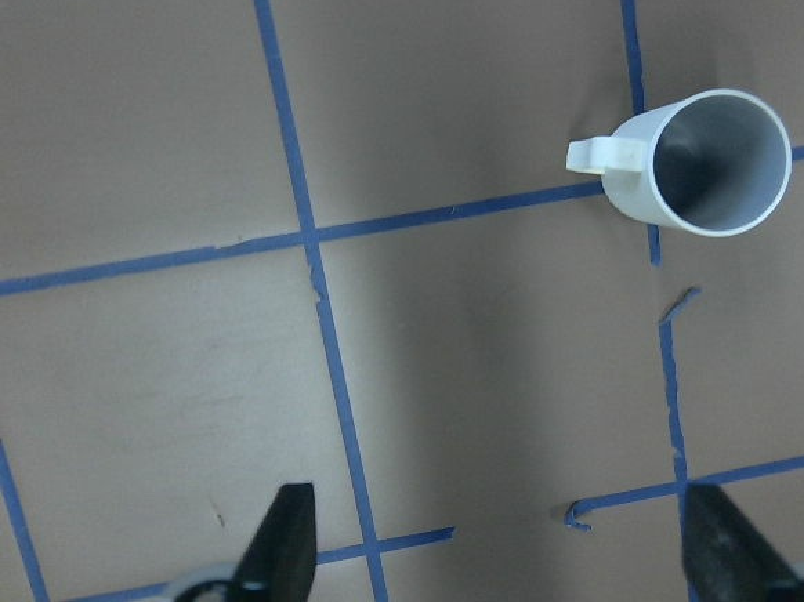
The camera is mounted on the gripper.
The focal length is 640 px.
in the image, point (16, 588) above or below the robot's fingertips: Below
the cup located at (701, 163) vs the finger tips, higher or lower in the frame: Higher
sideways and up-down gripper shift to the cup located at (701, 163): Right: 16 cm; up: 10 cm
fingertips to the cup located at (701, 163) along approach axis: 30 cm
